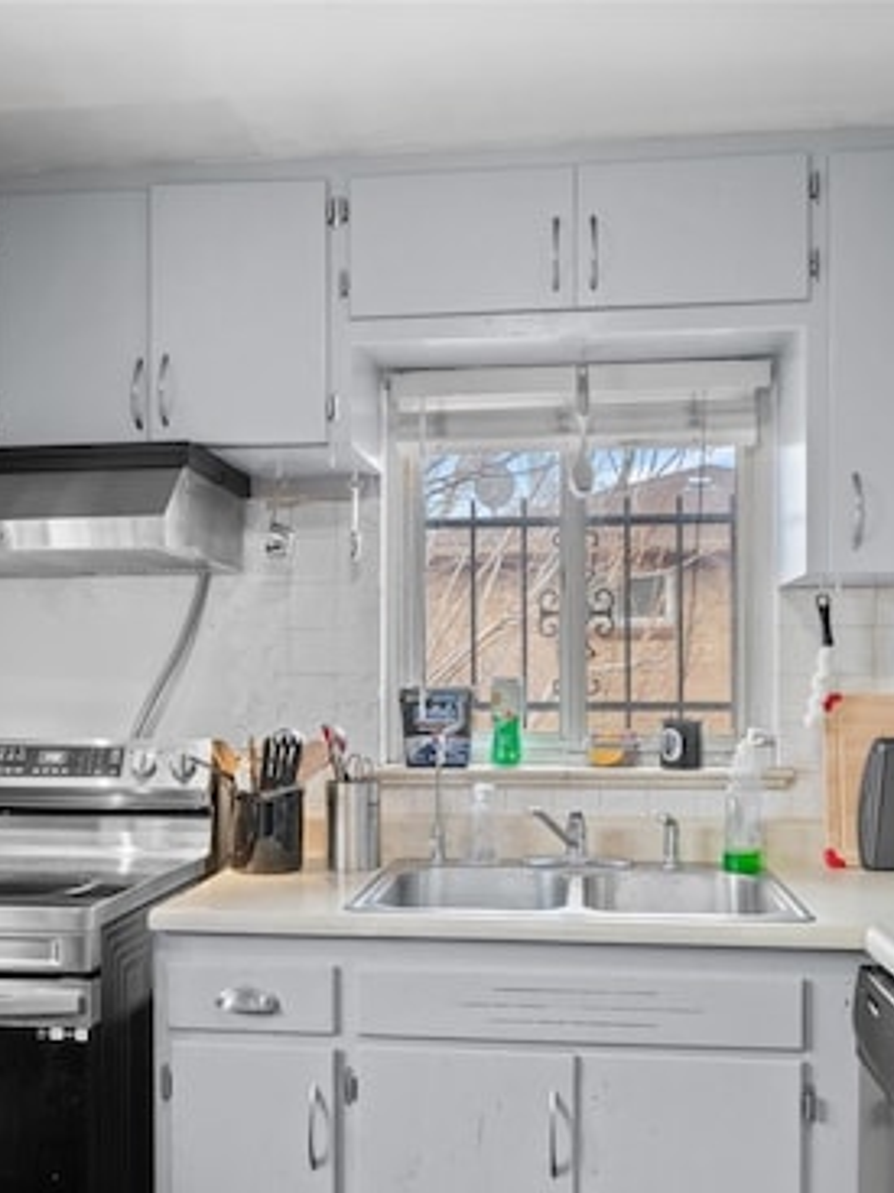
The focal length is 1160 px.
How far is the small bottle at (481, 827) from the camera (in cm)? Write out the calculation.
Opposite edges: (482, 782), (483, 862)
Physical size ≈ 17.9 cm
Apparent size = √((483 − 482)² + (862 − 782)²) = 80 px
Distance = focal length × physical size ÷ apparent size = 1160 × 17.9 ÷ 80 = 259.6 cm
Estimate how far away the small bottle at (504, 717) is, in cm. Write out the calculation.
Opposite edges: (506, 676), (506, 768)
Physical size ≈ 21.6 cm
Apparent size = 768 − 676 = 92 px
Distance = focal length × physical size ÷ apparent size = 1160 × 21.6 ÷ 92 = 272.3 cm
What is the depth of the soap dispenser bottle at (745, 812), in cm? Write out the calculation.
Opposite edges: (749, 730), (749, 877)
Physical size ≈ 31.4 cm
Apparent size = 877 − 730 = 147 px
Distance = focal length × physical size ÷ apparent size = 1160 × 31.4 ÷ 147 = 247.8 cm
